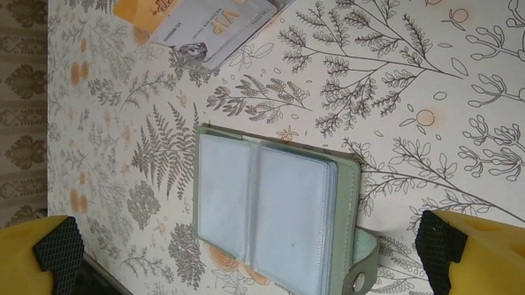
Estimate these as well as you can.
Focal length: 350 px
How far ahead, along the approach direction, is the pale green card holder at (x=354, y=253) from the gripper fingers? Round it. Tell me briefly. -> Roughly 8 cm.
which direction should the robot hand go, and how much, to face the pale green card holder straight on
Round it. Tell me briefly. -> Shift it 7 cm right and 11 cm down.
